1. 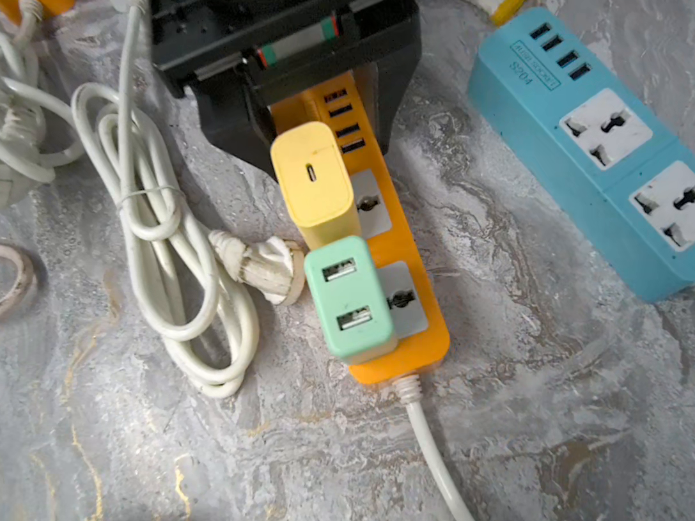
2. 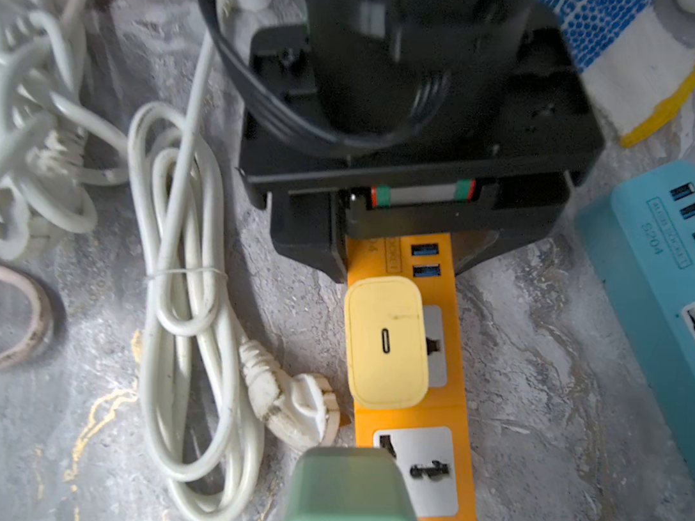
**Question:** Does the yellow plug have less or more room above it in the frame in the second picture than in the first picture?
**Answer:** more

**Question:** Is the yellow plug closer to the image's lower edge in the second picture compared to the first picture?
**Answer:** yes

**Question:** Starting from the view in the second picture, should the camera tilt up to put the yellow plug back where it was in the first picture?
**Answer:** no

